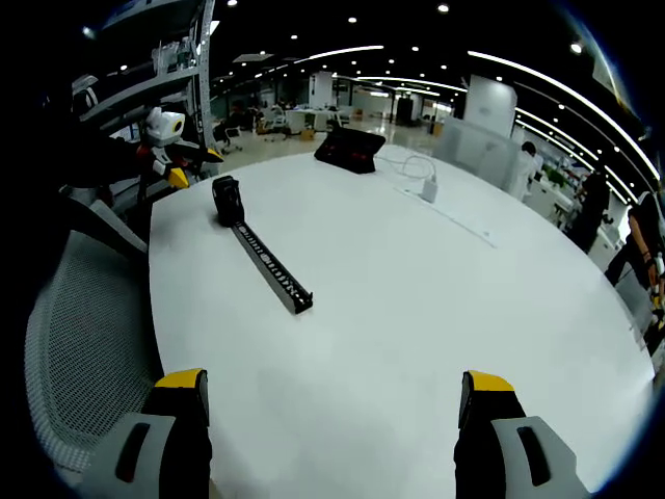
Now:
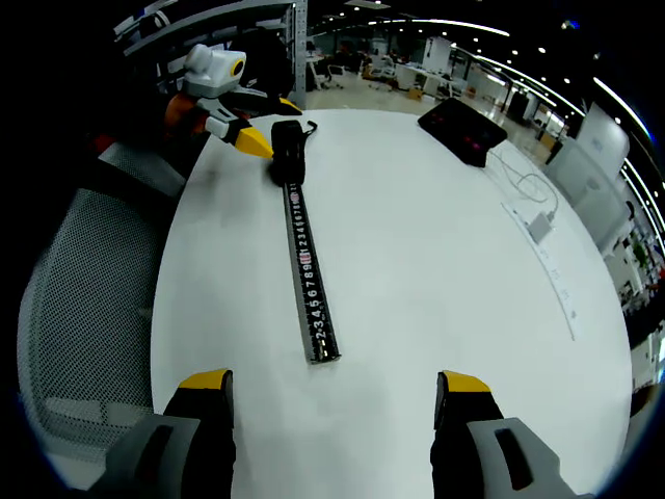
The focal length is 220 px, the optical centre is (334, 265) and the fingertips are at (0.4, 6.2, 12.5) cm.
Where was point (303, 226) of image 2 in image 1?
[256, 242]
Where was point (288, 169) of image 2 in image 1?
[231, 215]
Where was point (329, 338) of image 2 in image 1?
[308, 301]
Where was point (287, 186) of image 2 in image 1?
[234, 225]
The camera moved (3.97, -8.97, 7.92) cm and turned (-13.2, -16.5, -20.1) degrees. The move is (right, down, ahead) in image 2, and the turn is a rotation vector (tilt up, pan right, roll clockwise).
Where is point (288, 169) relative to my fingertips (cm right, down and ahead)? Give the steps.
Same point in image 1: (231, 215)
Lens distortion: too large to triangulate
Depth by eye ≈ 28.0 cm
Right of the camera ≈ -6.3 cm
Down from the camera ≈ -13.2 cm
Offset = (right, down, depth) − fingertips = (-6.3, -13.2, 28.0) − (0.4, 6.2, 12.5) = (-6.7, -19.4, 15.5) cm
Between the fingers? no
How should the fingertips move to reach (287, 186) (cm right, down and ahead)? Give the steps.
Same point in image 1: (234, 225)
Lens distortion: too large to triangulate
Depth by eye ≈ 28.5 cm
Right of the camera ≈ -6.4 cm
Down from the camera ≈ -10.8 cm
Offset = (right, down, depth) − fingertips = (-6.4, -10.8, 28.5) − (0.4, 6.2, 12.5) = (-6.8, -17.0, 16.0) cm
Between the fingers? no
